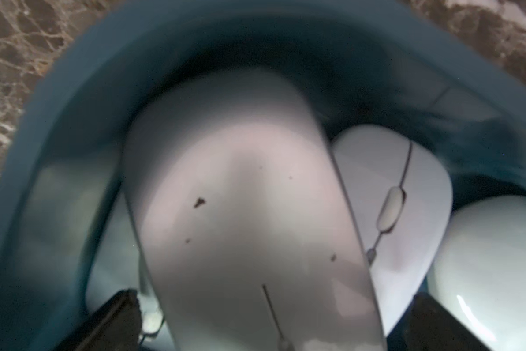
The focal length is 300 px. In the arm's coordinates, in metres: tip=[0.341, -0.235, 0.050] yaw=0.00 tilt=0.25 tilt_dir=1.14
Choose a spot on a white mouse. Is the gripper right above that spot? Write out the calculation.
White mouse: pixel (514, 278)
Spot straight below the gripper: (263, 242)
Gap right in the image: about 0.089 m
Gap up in the image: about 0.000 m
Image right, in the arm's axes = (cos(yaw), sin(yaw)) = (cos(0.00), sin(0.00)) = (1.000, 0.000)
Image up, in the arm's axes = (-sin(yaw), cos(yaw)) = (0.000, 1.000)
Move = gap right * image right + gap up * image up = 0.089 * (1.000, 0.000) + 0.000 * (0.000, 1.000) = (0.089, 0.000) m
New position = tip + move = (0.341, -0.235) + (0.089, 0.000) = (0.430, -0.235) m
Distance to move = sqrt(0.089^2 + 0.000^2) = 0.089 m
Lined up (within 0.02 m)? 0.089 >= 0.02, so no
